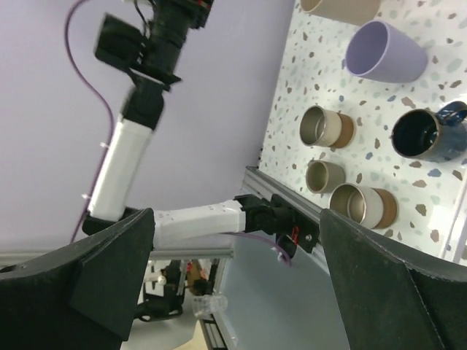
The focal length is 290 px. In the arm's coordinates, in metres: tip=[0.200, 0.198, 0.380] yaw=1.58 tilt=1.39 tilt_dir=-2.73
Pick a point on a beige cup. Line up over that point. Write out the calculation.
Beige cup: pixel (372, 207)
Spot straight below the gripper: right of the picture
Error right in the picture ≈ -0.167 m
Error up in the picture ≈ 0.049 m
Picture right, in the arm's axes = (cos(yaw), sin(yaw)) = (cos(1.58), sin(1.58)) = (-0.009, 1.000)
Picture up, in the arm's axes = (-sin(yaw), cos(yaw)) = (-1.000, -0.009)
Move = error right × picture right + error up × picture up = -0.167 × (-0.009, 1.000) + 0.049 × (-1.000, -0.009) = (-0.047, -0.167) m
Goal = tip + move = (0.200, 0.198) + (-0.047, -0.167) = (0.153, 0.031) m
Length of the move = √((-0.047)² + (-0.167)²) = 0.173 m
Lined up before moving (within 0.02 m)? 0.173 ≥ 0.02, so no
